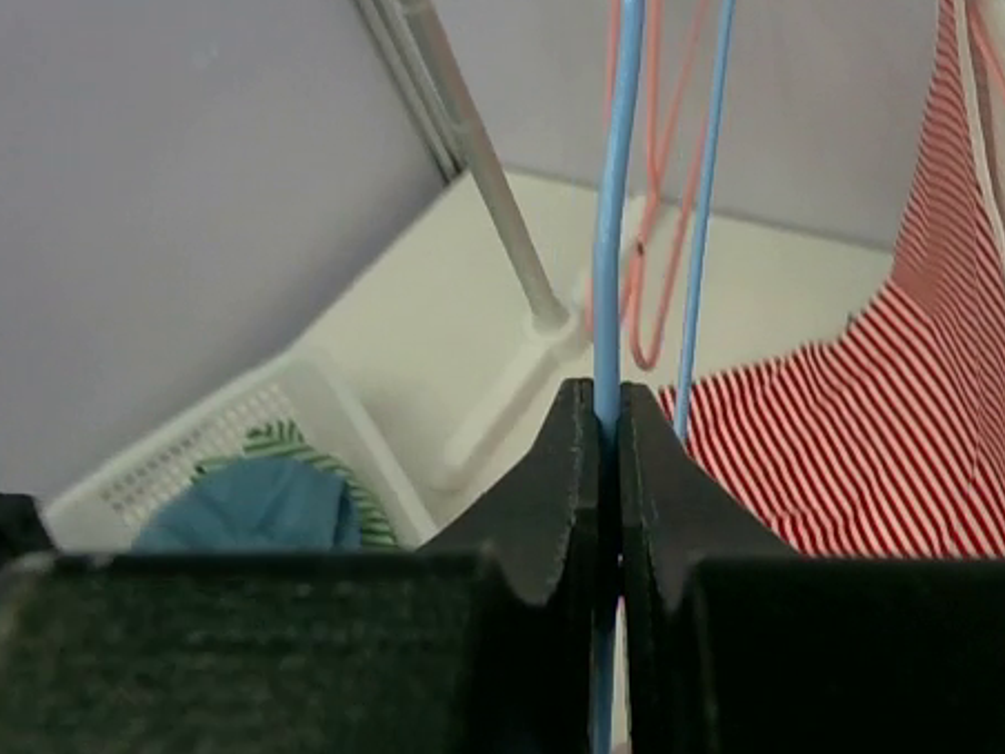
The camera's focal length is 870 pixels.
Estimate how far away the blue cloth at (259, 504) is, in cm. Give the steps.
Physical size ≈ 13.7 cm
Opposite edges: (162, 507), (353, 503)
Size in the image = √((353 - 162)² + (507 - 503)²) = 191 px
Distance from the camera = focal length × physical size / size in the image = 870 × 13.7 / 191 = 62.4 cm
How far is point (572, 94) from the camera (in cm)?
89.4
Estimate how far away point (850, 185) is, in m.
0.77
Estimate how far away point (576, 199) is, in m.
0.98
